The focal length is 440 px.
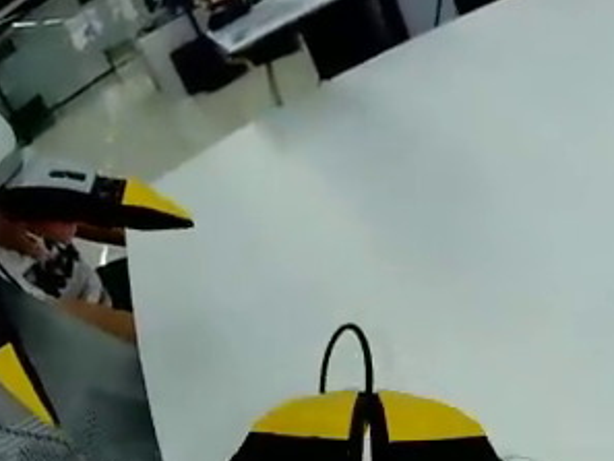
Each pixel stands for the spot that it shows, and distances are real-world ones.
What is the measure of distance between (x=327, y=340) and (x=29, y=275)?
1.920ft

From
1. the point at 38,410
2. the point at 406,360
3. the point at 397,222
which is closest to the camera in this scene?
the point at 38,410

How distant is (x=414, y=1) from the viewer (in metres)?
1.860

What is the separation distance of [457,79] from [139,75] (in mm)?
5199

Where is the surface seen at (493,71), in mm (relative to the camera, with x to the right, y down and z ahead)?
(214, -183, 449)

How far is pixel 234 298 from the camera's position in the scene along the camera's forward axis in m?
0.328

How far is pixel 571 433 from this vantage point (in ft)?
0.527

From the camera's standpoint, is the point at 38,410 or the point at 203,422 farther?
the point at 203,422

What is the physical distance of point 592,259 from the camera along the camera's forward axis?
222mm

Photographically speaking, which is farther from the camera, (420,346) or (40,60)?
(40,60)

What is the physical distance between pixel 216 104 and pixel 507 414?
3.248 metres

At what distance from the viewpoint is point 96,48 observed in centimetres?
465.5

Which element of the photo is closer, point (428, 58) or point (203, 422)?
point (203, 422)

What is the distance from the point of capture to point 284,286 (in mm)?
318

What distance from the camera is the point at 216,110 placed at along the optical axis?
3070 mm

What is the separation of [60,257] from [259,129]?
0.439m

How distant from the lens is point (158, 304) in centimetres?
35.8

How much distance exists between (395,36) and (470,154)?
49.4cm

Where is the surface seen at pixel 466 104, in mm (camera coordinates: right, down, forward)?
(162, -128, 412)

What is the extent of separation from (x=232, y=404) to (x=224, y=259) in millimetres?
144

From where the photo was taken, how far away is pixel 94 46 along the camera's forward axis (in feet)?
15.217

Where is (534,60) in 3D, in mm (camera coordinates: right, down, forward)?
(263, -194, 431)

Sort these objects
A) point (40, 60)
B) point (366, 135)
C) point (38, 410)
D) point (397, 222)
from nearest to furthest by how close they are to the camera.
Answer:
point (38, 410) < point (397, 222) < point (366, 135) < point (40, 60)
